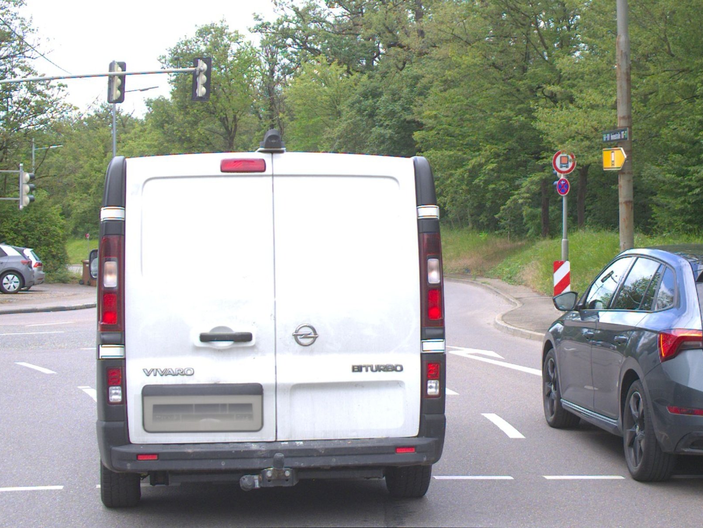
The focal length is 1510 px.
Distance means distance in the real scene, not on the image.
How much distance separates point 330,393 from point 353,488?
0.49 m

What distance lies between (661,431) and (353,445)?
2.35 metres

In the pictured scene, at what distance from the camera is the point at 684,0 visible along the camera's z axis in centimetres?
3158

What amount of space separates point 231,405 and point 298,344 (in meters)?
0.44

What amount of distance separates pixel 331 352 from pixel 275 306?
1.17 ft

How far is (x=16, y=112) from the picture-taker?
183ft

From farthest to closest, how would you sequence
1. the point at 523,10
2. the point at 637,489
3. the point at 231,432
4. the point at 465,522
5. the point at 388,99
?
the point at 388,99 > the point at 523,10 > the point at 637,489 > the point at 465,522 > the point at 231,432

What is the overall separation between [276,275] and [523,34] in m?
54.6

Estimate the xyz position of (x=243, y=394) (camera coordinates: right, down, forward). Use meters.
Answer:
(-0.53, 0.63, 7.43)

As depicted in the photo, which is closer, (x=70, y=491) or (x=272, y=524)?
(x=272, y=524)

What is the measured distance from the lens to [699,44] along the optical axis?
31721mm

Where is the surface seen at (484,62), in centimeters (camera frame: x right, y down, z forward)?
(490, -733, 5522)

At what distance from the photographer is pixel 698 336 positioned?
8.53m

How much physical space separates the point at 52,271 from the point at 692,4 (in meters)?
24.9

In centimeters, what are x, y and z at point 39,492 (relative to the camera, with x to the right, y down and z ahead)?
(-188, 136, 909)

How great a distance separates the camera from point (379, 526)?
7915mm

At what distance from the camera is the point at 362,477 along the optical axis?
7379 mm

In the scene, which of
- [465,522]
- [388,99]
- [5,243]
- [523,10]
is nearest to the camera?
[465,522]

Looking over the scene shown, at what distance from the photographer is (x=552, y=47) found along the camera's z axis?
56.3 meters

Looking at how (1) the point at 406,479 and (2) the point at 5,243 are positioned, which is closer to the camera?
(1) the point at 406,479

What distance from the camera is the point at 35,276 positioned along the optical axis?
4571 cm

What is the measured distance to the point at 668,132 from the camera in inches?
1237

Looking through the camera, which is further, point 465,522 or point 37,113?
point 37,113
